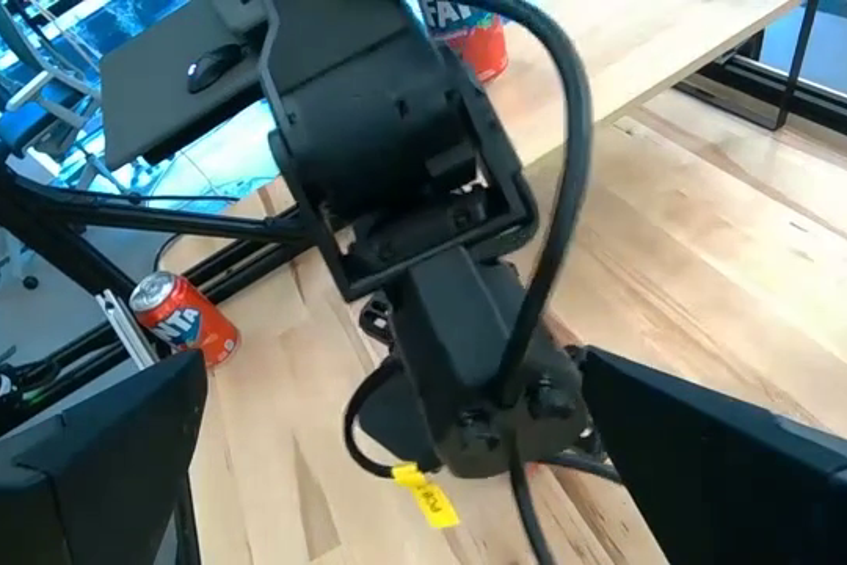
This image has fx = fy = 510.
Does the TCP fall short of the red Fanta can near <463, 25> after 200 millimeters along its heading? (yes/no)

yes

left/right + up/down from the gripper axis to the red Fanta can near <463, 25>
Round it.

You'd move 8 centimeters right and 11 centimeters up.

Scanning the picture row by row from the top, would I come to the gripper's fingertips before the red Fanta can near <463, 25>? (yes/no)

No.

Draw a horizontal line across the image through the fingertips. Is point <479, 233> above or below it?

Point <479, 233> appears above the fingertips in the image.

